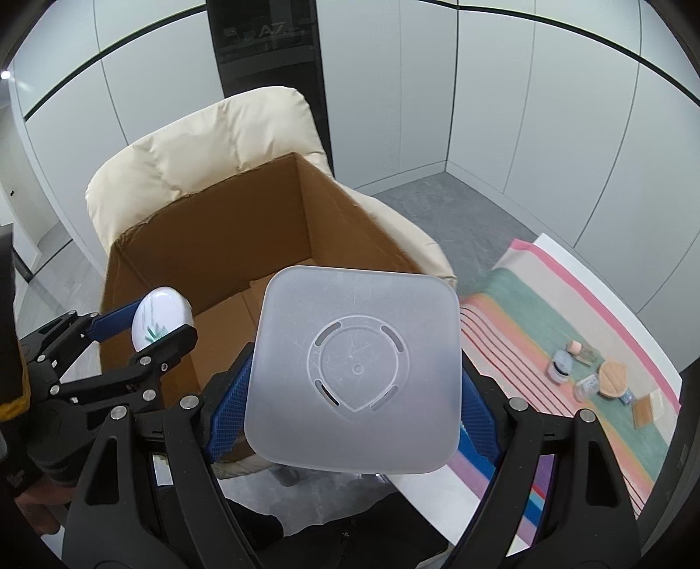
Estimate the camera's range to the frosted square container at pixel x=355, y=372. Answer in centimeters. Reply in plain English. It's about 9.1 centimeters away.
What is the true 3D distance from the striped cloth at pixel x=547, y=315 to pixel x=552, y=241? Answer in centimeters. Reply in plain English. About 20.9 centimeters, straight-line.
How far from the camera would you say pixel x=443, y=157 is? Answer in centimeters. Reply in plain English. Roughly 142.2 centimeters.
